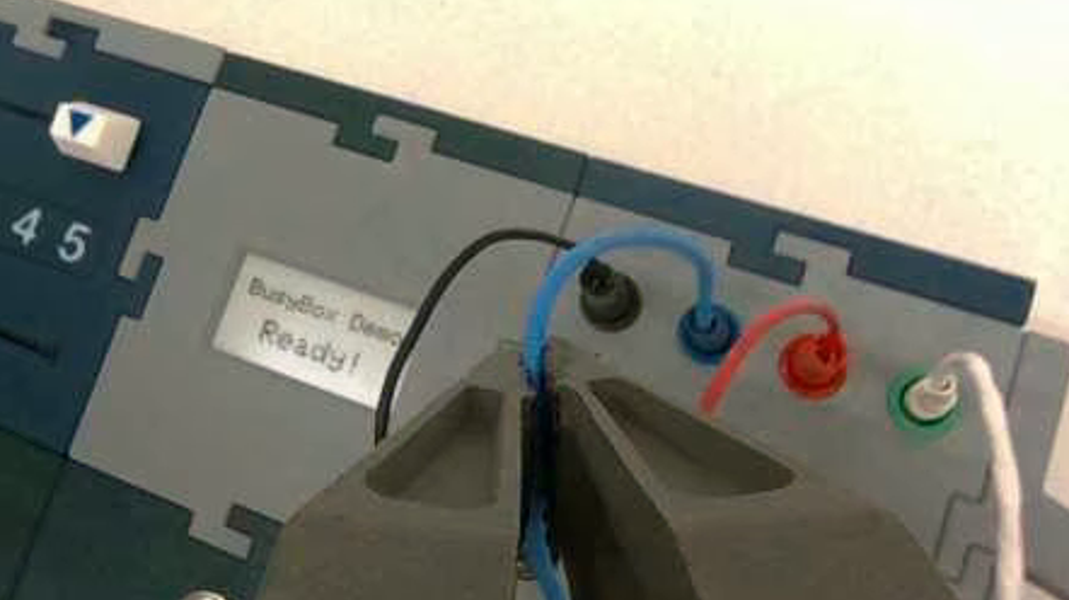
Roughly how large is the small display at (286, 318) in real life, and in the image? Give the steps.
Real span ≈ 4.5 cm
Edges: (228, 297), (394, 359)
Apparent span = √((394 - 228)² + (359 - 297)²) = 177 px
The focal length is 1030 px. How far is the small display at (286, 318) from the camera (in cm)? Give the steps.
Distance = focal length · real span / apparent span = 1030 · 4.5 / 177 = 26.2 cm
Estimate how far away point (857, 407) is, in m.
0.214
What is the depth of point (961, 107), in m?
0.304
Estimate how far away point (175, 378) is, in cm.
25.2
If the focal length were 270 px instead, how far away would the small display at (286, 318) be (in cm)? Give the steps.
Distance = focal length · real span / apparent span = 270 · 4.5 / 177 = 6.9 cm
